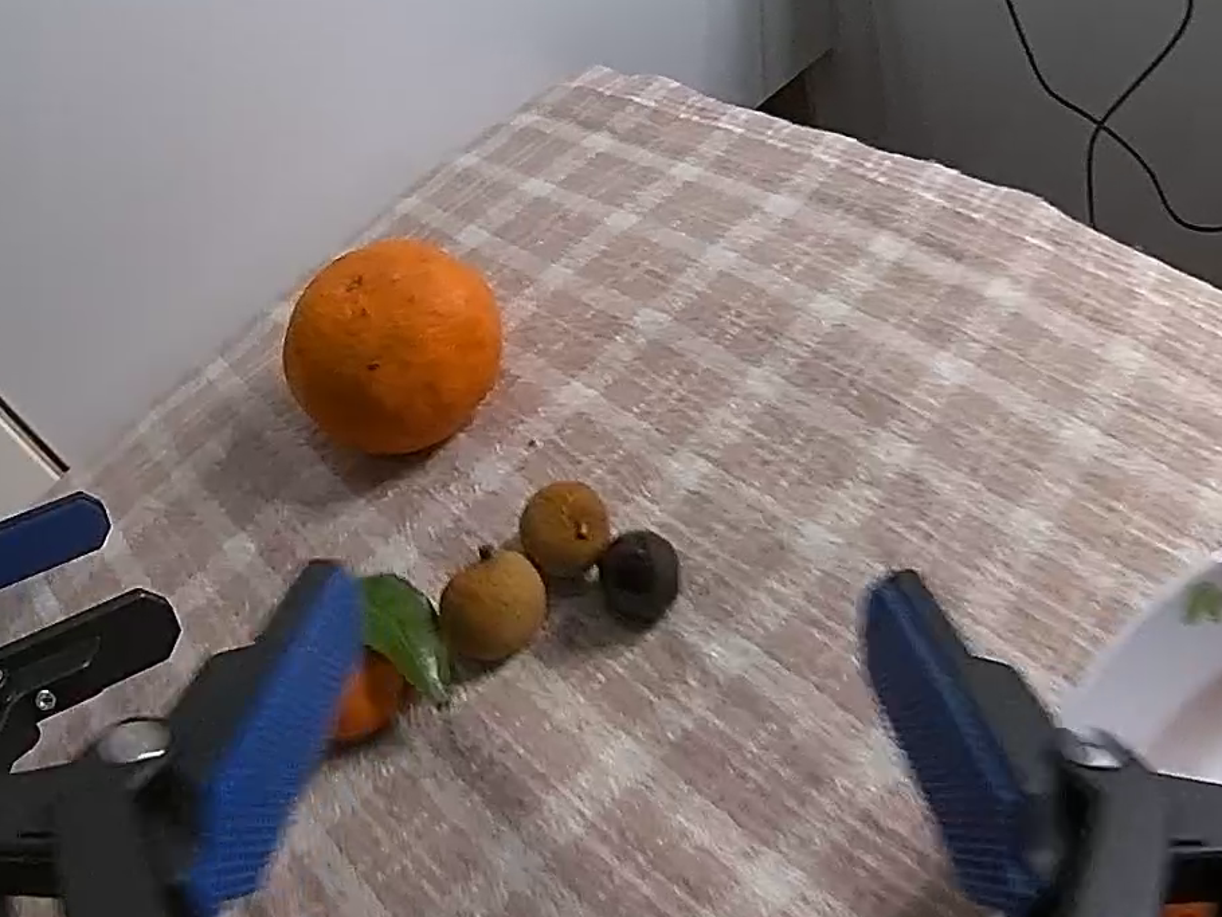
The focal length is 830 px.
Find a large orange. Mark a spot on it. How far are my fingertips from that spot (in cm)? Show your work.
Where the fingertips would meet: pixel (612, 590), depth ≈ 12.9 cm
Large orange: pixel (394, 334), depth ≈ 24.4 cm
Forward = object depth - fingertip depth = 24.4 - 12.9 = 11.5 cm
Right of the fingertips ≈ -6.5 cm
Down from the fingertips ≈ -4.5 cm
Straight-line distance = √(forward² + right² + down²) = √(11.5² + (-6.5)² + (-4.5)²) = 14.0 cm
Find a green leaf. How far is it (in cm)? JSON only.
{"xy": [400, 626], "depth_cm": 20.2}
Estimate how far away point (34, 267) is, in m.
0.281
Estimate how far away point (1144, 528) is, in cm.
19.4
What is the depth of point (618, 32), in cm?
46.7
